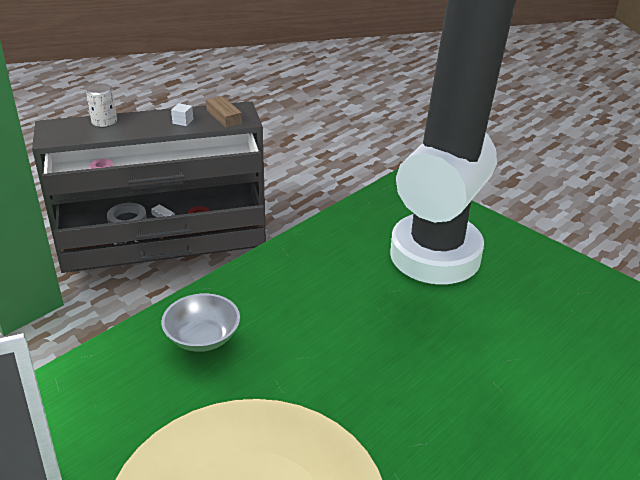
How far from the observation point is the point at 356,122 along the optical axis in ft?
10.58

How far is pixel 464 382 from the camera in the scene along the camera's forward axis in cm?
77.5

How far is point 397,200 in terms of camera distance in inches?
41.22

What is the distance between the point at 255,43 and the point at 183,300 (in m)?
3.24

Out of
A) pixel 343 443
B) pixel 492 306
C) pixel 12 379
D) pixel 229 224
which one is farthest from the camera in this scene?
pixel 229 224

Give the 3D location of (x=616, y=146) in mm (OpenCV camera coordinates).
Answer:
(1221, -385, 3102)

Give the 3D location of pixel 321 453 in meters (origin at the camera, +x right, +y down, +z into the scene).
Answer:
(0.001, 0.195, 0.687)

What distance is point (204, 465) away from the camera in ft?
2.24

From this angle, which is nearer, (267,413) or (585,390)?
(267,413)

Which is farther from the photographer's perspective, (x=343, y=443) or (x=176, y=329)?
(x=176, y=329)

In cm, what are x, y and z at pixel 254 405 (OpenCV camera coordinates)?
(-6.3, 15.9, 72.3)

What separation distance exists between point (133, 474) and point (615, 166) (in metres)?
2.71

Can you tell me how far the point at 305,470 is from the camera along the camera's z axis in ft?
2.23

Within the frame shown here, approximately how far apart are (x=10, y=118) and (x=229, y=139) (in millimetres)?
659

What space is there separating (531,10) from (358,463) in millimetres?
3948

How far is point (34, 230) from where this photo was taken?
6.734ft

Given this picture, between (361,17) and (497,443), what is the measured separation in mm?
3502

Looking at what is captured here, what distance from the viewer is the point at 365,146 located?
3.06m

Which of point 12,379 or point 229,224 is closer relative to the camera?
point 12,379

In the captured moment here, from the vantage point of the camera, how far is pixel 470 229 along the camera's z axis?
0.93 metres

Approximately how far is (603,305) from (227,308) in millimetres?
434

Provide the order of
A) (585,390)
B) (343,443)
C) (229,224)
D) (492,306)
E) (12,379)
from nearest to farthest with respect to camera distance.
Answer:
(12,379) → (343,443) → (585,390) → (492,306) → (229,224)

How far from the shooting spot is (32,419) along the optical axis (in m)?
0.54
